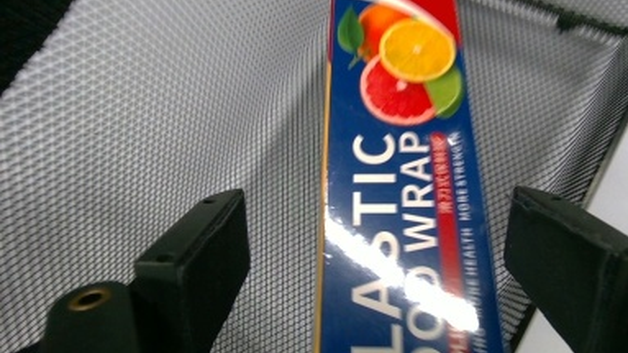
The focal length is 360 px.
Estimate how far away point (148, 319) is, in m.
0.06
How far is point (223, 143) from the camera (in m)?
0.25
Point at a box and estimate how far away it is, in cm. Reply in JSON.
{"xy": [409, 316], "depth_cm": 9.9}
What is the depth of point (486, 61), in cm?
22.0
